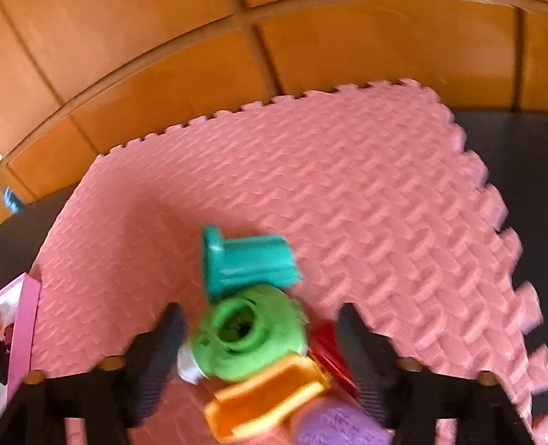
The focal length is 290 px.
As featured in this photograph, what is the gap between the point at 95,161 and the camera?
46.6cm

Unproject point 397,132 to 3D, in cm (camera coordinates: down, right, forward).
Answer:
(-9.2, 12.7, 26.3)

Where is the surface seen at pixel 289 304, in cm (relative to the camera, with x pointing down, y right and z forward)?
(4.5, 0.9, 15.3)

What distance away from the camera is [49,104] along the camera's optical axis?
0.392 meters

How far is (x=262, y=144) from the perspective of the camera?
312 mm

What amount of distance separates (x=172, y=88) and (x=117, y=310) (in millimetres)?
323

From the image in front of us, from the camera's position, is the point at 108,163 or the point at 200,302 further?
the point at 108,163

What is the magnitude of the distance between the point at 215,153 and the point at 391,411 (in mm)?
317

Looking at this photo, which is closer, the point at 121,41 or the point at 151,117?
the point at 121,41

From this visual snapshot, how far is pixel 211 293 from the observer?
16.4 centimetres

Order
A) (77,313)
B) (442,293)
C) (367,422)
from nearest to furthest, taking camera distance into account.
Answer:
(367,422)
(442,293)
(77,313)

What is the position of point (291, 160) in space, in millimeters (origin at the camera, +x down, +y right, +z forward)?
(-61, 18, 278)

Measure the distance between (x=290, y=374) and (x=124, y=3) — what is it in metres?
0.455

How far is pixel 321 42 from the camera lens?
0.310 m

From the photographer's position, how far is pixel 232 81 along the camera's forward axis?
1.207ft

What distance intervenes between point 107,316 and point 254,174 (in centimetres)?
19.7

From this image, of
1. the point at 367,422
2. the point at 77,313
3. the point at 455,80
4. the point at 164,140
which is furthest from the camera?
the point at 164,140

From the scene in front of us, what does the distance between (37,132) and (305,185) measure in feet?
1.981

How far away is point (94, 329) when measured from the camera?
8.40 inches

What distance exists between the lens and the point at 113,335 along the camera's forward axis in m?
0.205

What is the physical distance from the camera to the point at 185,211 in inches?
10.93

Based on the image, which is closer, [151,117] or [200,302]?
[200,302]

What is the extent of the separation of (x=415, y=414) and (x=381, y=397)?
0.043 feet
